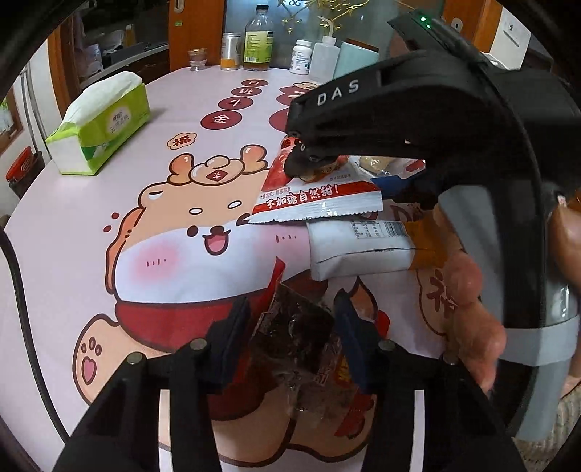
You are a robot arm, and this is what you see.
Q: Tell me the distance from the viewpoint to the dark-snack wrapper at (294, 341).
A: Close to 10.7 centimetres.
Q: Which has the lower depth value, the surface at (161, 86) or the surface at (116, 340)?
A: Should be the surface at (116, 340).
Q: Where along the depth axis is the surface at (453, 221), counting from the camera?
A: 7.2 centimetres.
